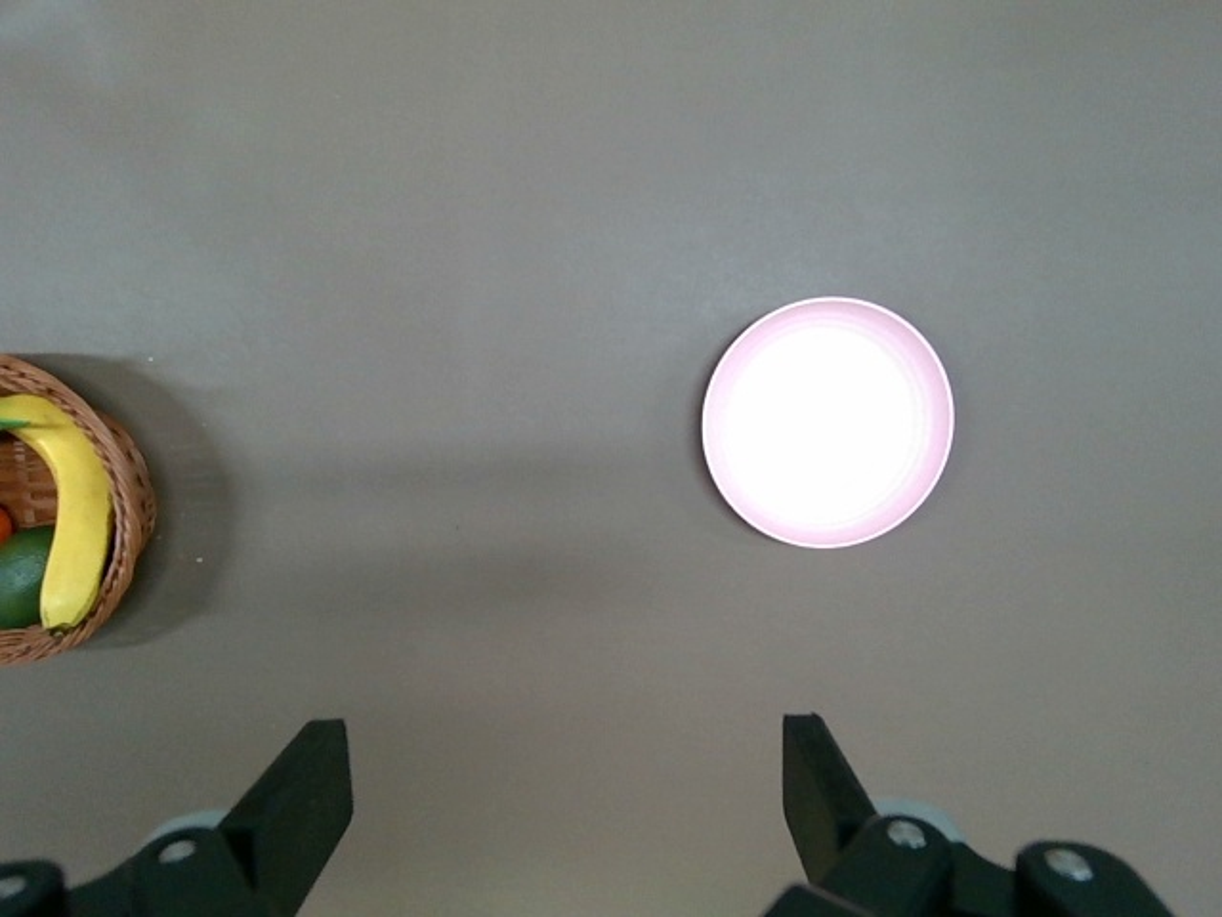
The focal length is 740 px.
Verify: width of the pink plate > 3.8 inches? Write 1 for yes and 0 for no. 1
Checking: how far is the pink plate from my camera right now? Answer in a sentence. Looking through the camera, the pink plate is about 23.3 inches away.
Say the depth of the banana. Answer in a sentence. The image puts the banana at a depth of 21.4 inches.
